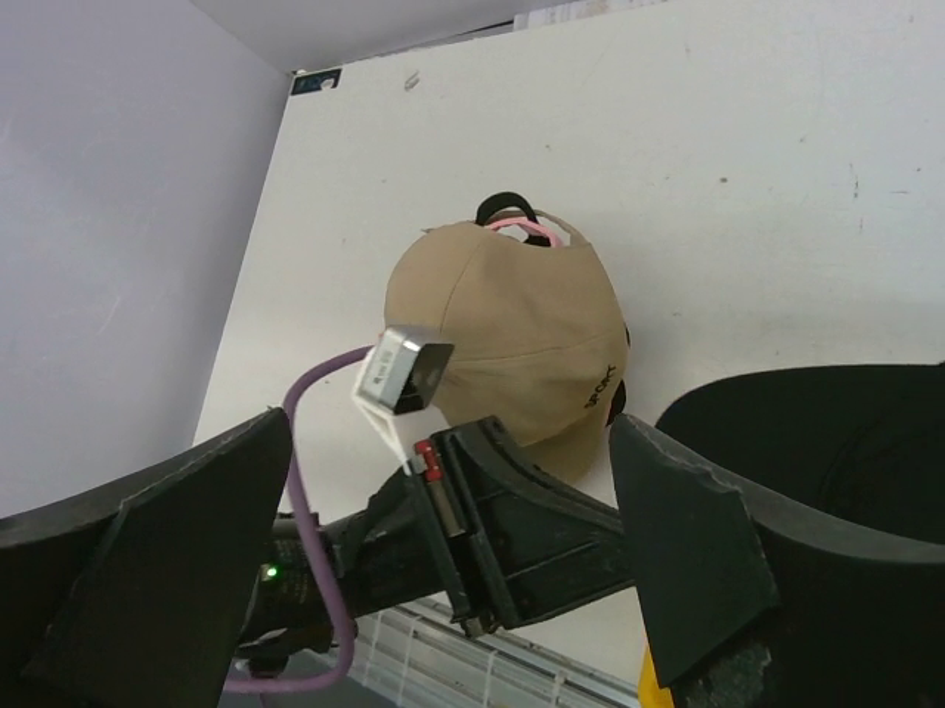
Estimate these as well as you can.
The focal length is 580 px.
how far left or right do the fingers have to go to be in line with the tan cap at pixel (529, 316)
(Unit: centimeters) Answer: 4.3 cm right
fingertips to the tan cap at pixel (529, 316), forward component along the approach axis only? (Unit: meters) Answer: about 0.190 m
